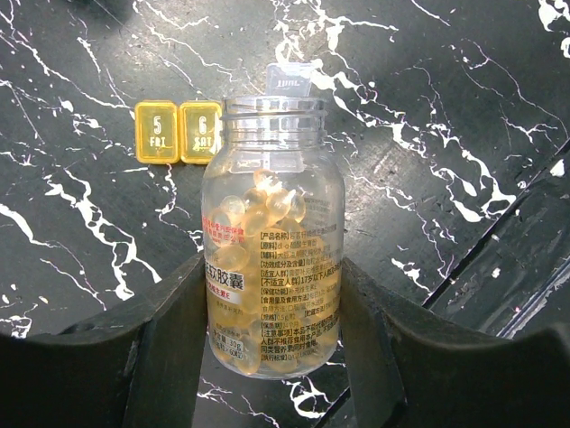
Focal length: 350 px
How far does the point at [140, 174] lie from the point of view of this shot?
25.9 cm.
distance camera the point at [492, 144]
27.3 cm.
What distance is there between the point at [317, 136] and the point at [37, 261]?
25.3 cm.
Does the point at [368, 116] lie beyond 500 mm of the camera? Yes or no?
No.
